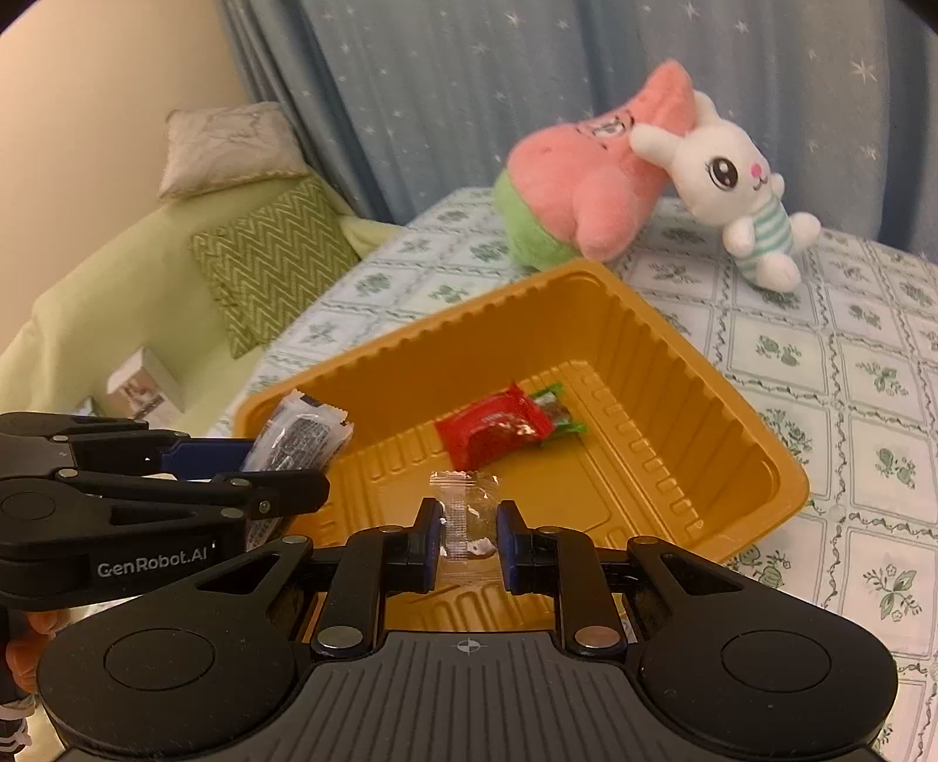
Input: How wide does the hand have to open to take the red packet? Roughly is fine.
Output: Approximately 4 centimeters.
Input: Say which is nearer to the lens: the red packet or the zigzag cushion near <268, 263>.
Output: The red packet.
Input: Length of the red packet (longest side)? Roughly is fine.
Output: Approximately 6 centimeters.
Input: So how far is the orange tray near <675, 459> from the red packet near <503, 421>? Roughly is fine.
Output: Approximately 10 centimeters.
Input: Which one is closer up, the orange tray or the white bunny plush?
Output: The orange tray.
